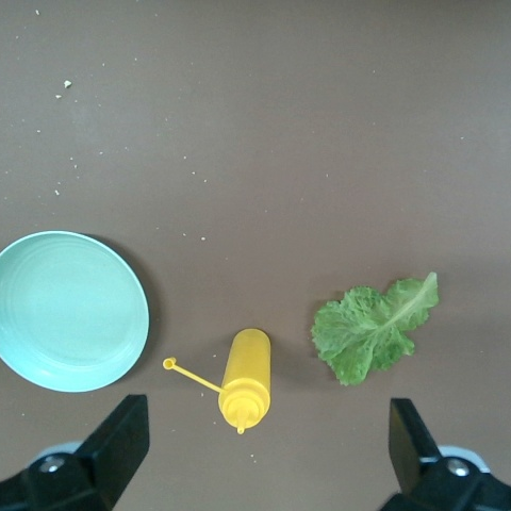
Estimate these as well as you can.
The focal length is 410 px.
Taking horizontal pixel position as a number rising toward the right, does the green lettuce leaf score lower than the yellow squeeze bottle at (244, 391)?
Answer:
no
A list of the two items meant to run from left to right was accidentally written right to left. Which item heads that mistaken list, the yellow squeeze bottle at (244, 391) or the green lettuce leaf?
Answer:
the green lettuce leaf
